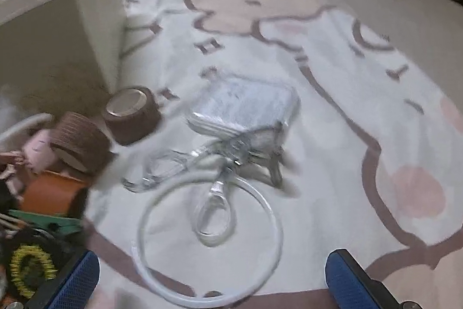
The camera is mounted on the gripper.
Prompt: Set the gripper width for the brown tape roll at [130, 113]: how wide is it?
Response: 38 millimeters

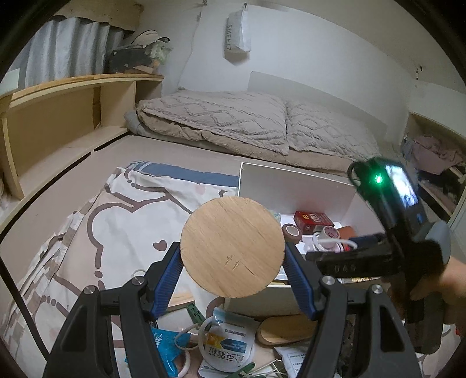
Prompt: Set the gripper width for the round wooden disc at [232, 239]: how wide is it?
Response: 62 millimeters

